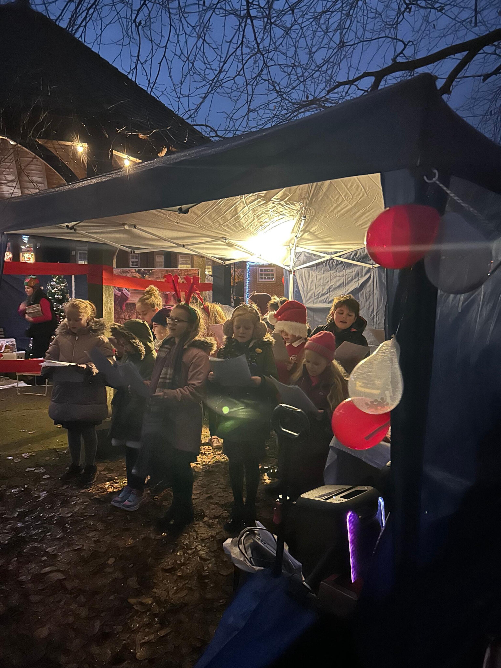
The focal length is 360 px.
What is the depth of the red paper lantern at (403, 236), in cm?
134.7
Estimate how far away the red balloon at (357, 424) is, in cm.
169.1
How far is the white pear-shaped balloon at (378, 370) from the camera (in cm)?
145.9
